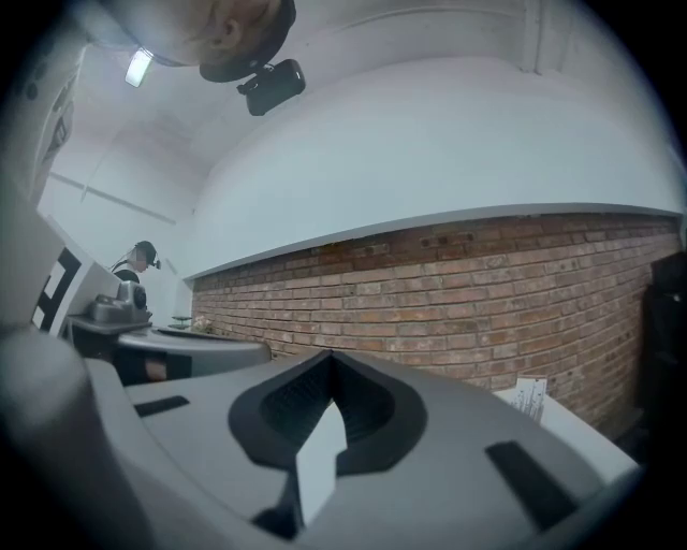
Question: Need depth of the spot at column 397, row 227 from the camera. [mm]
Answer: Depth: 602 mm.

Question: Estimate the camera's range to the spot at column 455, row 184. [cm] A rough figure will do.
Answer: The camera is 47 cm from the spot at column 455, row 184.

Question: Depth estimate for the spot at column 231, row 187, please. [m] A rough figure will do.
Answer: It's roughly 1.19 m from the lens.

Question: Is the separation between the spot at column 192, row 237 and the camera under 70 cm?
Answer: No

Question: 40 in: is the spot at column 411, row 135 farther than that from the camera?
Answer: No

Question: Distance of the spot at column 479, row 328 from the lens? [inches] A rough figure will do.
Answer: Maybe 19 in.

